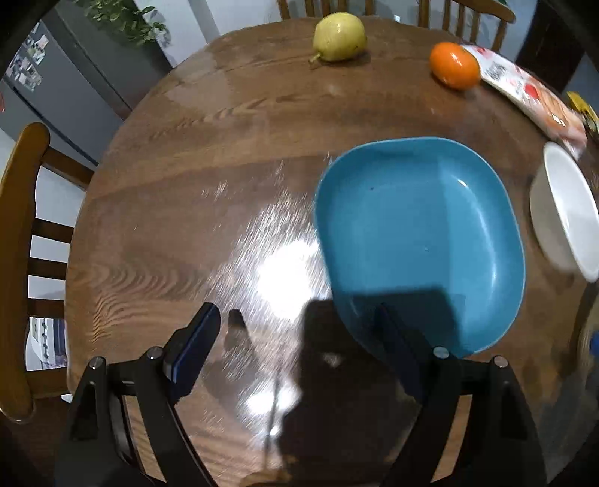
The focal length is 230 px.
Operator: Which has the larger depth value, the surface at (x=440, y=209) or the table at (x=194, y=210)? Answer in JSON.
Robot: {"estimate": "table at (x=194, y=210)"}
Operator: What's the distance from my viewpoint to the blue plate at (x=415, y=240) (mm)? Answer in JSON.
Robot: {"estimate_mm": 124}
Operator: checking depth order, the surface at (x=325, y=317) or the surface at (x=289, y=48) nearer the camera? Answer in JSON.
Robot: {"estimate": "surface at (x=325, y=317)"}
